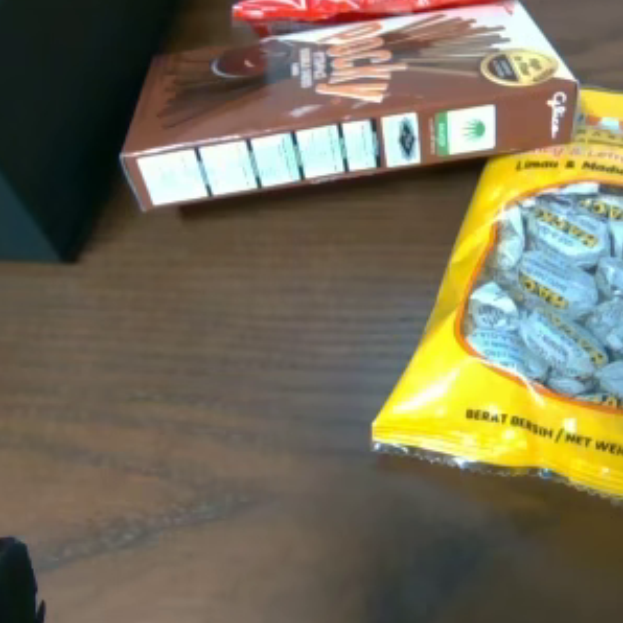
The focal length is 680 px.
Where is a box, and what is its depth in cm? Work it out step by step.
Position in the image: (348, 101)
Opposite edges: (129, 136), (565, 66)
Apparent span = sqrt((565 - 129)^2 + (136 - 66)^2) = 442 px
True span ≈ 14.3 cm
Distance = focal length * true span / apparent span = 680 * 14.3 / 442 = 22.0 cm
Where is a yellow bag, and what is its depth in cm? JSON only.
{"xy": [590, 375], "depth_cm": 17.9}
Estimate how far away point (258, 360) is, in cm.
21.8
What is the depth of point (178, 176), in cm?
22.2
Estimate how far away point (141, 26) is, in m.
0.283
